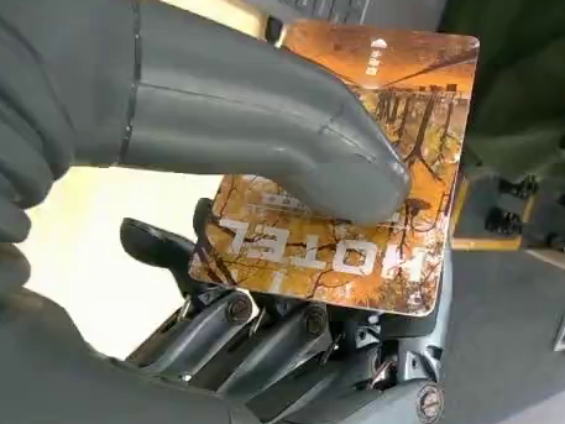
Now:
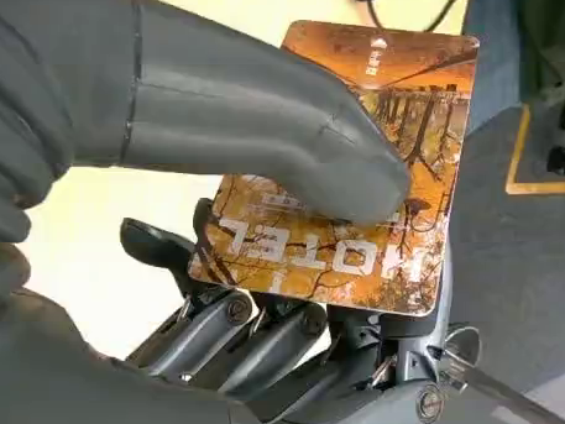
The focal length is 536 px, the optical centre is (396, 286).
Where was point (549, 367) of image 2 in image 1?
[479, 418]
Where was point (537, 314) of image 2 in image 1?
[469, 365]
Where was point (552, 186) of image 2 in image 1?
[489, 243]
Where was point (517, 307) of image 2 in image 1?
[449, 357]
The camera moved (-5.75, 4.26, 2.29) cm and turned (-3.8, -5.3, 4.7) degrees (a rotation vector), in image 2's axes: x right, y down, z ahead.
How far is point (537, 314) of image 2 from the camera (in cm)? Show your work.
Same point in image 1: (469, 365)
Lens distortion: small
Without the rotation = (469, 365) rotated by (3.8, 5.3, -4.7) degrees = (524, 322)
Disparity in x = 524 − 537 = -13 px
Pixels from centre = 524 − 396 = 128 px
Depth = (focal length × move right − pixels from centre × move ahead) ÷ disparity = (536 × (-5.75) − 128 × 2.29) ÷ (-13) = (-3082 − 293.12) ÷ (-13) = -3375.12 ÷ (-13) = 259.6 cm
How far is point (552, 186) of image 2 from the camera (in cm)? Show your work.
Same point in image 1: (489, 243)
Lens distortion: small
Without the rotation = (489, 243) rotated by (3.8, 5.3, -4.7) degrees = (537, 196)
Disparity in x = 537 − 552 = -15 px
Pixels from centre = 537 − 396 = 141 px
Depth = (focal length × move right − pixels from centre × move ahead) ÷ disparity = (536 × (-5.75) − 141 × 2.29) ÷ (-15) = (-3082 − 322.89) ÷ (-15) = -3404.89 ÷ (-15) = 227.0 cm
